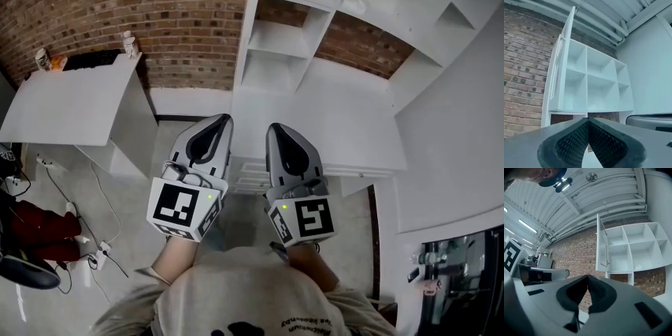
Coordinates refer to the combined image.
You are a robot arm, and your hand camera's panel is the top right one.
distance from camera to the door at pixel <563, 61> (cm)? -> 32.7 cm
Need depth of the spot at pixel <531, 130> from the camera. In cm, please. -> 63.6 cm
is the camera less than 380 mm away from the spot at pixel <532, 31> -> nope
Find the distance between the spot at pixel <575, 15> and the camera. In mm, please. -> 1039 mm
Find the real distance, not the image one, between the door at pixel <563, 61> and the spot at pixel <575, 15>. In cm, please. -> 113.2 cm
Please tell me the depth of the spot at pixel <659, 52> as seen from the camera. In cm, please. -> 106.0 cm
